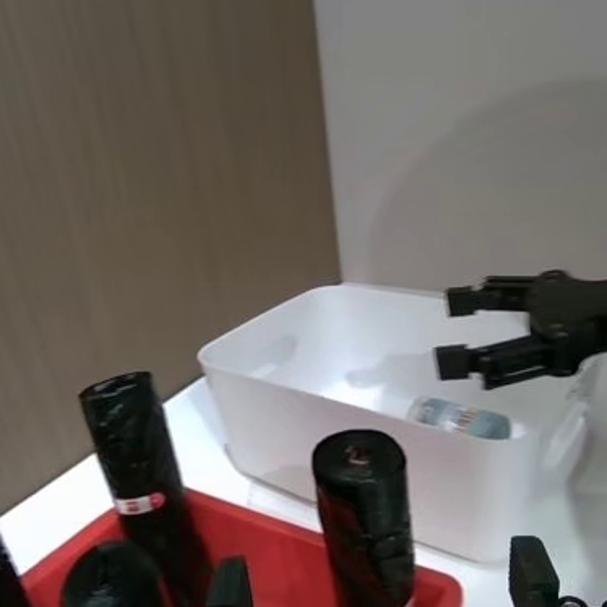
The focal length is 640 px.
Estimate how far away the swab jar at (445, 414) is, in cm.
63.4
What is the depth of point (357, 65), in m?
0.85
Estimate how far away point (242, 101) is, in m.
0.75
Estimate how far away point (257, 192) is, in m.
0.80
